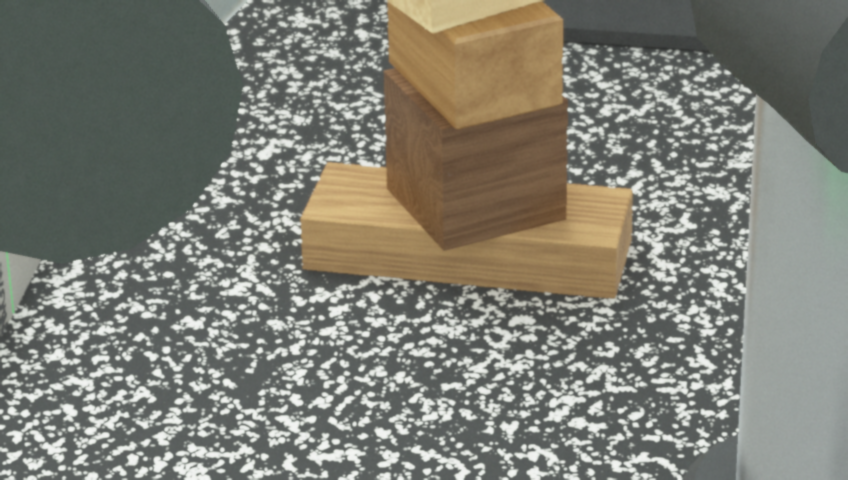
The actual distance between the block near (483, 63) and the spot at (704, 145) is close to seven inches.
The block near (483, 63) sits thirty-seven inches from the camera.
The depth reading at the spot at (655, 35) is forty-five inches.
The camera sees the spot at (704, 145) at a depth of forty-two inches.
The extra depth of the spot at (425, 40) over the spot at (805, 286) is seven inches.
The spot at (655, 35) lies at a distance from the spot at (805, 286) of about fifteen inches.
